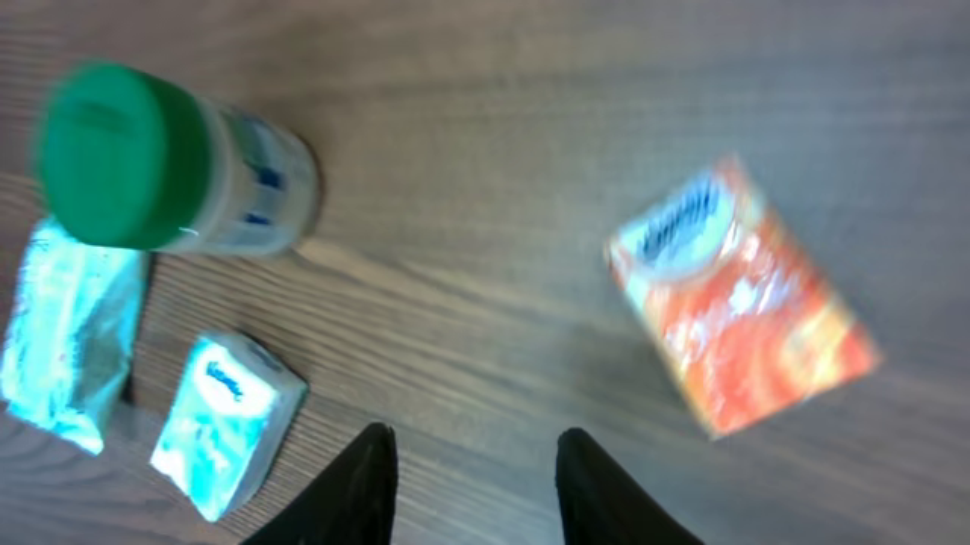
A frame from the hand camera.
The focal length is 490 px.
length estimate for the orange packet seen at <763, 339> ... 71 mm.
nearer item, the small snack packet seen at <240, 392> vs the orange packet seen at <763, 339> ... The orange packet.
the small snack packet seen at <240, 392> span across ... 54 mm.
the small snack packet seen at <240, 392> size along longest axis ... 79 mm.
the orange packet seen at <763, 339> physical width ... 50 mm.
